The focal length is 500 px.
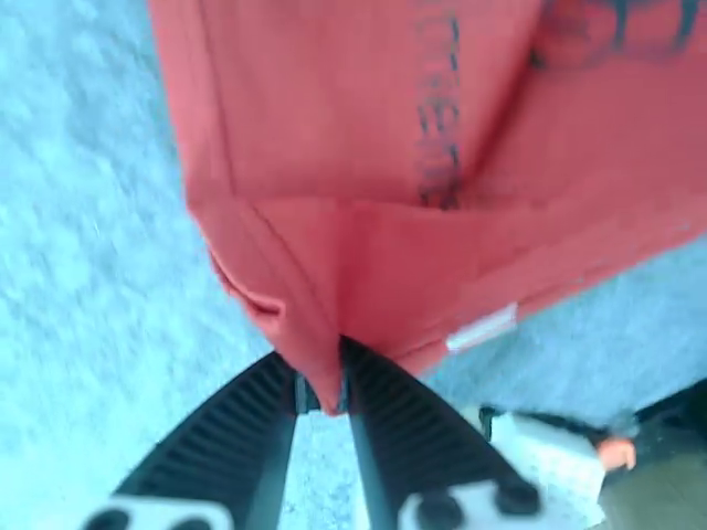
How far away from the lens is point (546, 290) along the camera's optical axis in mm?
180

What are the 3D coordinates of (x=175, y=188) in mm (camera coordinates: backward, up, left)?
(-173, 27, 61)

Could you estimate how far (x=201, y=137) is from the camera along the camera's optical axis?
152 mm

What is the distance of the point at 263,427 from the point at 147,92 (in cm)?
11.5

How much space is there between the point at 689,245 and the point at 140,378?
0.230m

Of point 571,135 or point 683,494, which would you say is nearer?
point 571,135

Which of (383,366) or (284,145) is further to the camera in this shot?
(284,145)

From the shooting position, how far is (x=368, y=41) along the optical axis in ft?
0.463

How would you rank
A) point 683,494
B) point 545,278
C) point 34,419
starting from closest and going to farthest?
point 545,278
point 34,419
point 683,494

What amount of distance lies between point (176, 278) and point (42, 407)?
92 millimetres

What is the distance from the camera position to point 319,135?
0.496 ft

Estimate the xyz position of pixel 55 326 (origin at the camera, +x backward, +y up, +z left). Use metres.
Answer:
(-0.197, -0.024, 0.117)

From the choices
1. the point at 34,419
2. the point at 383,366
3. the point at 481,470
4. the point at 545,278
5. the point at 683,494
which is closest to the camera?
the point at 481,470

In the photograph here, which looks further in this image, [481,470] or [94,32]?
[94,32]

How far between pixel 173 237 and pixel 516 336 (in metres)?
0.145

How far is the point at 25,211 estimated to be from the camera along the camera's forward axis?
0.174 meters

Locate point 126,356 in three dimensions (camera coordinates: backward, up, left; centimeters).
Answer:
(-20.6, -3.7, 9.3)

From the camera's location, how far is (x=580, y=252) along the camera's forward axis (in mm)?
172

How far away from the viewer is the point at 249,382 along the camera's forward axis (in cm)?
11.1

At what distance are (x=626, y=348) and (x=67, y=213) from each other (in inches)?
9.16

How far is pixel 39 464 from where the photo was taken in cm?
23.3

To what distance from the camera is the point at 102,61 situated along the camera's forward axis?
0.501 feet
